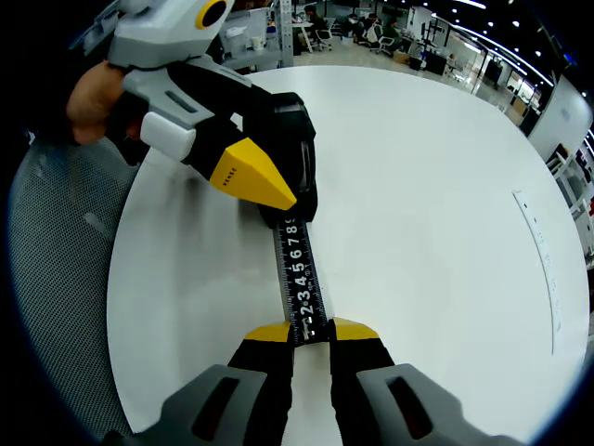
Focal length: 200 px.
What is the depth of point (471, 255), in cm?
14.5
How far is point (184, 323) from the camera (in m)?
0.123
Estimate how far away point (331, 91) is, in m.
0.284
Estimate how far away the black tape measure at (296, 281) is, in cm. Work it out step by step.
Actual span ≈ 2.3 cm
Opposite edges: (281, 285), (316, 278)
Span in the image = √((316 − 281)² + (285 − 278)²) = 36 px
Distance from the camera = focal length × actual span / span in the image = 200 × 2.3 / 36 = 12.8 cm
